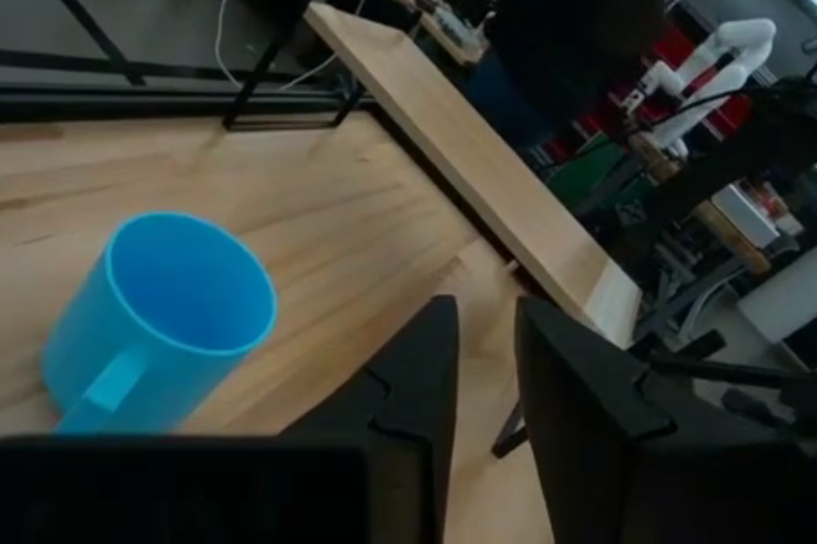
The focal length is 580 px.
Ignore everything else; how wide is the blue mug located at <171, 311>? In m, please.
0.076 m
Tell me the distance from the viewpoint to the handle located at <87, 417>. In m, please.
0.228 m
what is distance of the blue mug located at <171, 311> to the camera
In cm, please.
32.4 cm
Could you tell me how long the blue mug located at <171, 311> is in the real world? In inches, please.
4.5 in
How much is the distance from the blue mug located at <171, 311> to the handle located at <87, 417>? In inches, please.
3.9 in
